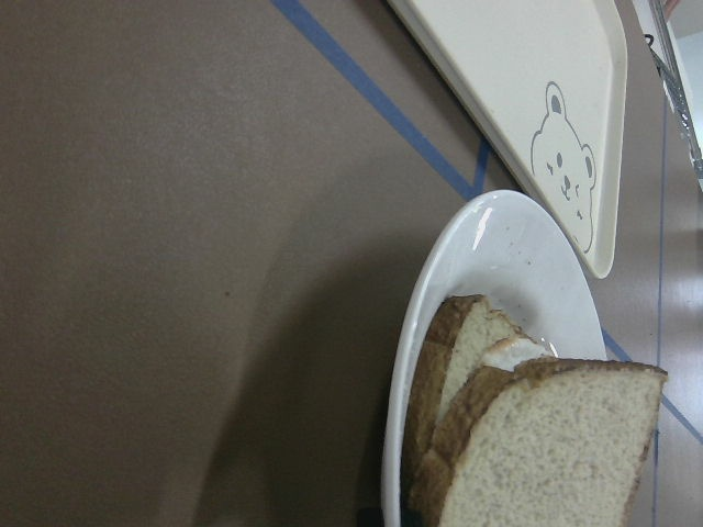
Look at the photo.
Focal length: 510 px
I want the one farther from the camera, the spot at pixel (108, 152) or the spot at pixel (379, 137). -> spot at pixel (379, 137)
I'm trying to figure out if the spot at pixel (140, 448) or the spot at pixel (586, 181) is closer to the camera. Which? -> spot at pixel (140, 448)
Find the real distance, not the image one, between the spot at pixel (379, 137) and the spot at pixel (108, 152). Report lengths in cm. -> 11.3
